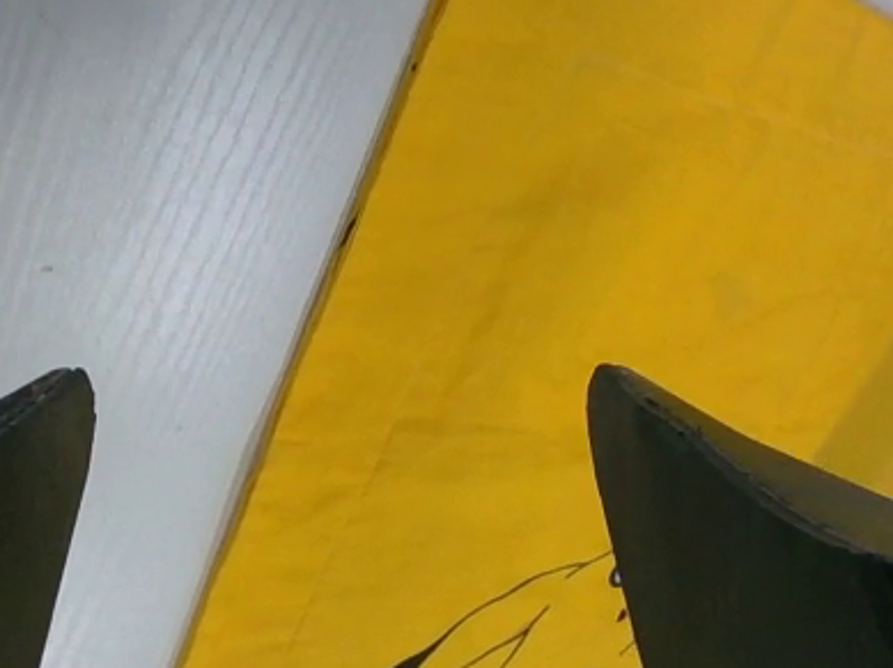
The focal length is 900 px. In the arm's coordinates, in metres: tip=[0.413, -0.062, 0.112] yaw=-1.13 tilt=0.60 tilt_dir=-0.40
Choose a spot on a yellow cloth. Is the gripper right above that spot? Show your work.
Yellow cloth: at (673, 161)
Spot straight below the gripper: (169, 195)
Error right in the image ≈ 0.168 m
Error up in the image ≈ -0.019 m, ignoring height (the point only appears above the landing spot because of the viewpoint)
Image right, in the arm's axes = (cos(yaw), sin(yaw)) = (cos(-1.13), sin(-1.13)) = (0.427, -0.904)
Image up, in the arm's axes = (-sin(yaw), cos(yaw)) = (0.904, 0.427)
Move = error right × image right + error up × image up = 0.168 × (0.427, -0.904) + (-0.019) × (0.904, 0.427) = (0.055, -0.160) m
Goal = tip + move = (0.413, -0.062) + (0.055, -0.160) = (0.468, -0.222) m
Distance to move = √(0.055² + (-0.160)²) = 0.169 m
Lined up (within 0.02 m)? 0.169 ≥ 0.02, so no
